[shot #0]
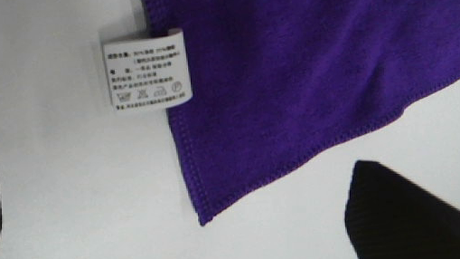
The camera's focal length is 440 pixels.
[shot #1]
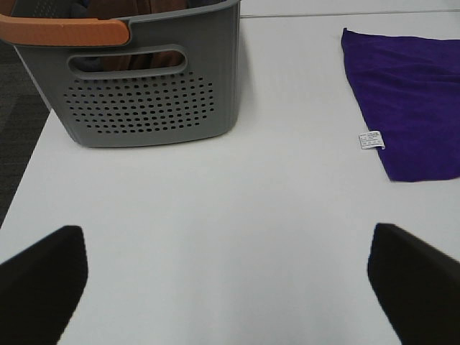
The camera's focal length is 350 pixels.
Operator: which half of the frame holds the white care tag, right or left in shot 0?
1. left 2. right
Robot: 1.
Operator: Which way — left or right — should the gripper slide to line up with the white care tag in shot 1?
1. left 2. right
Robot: 2.
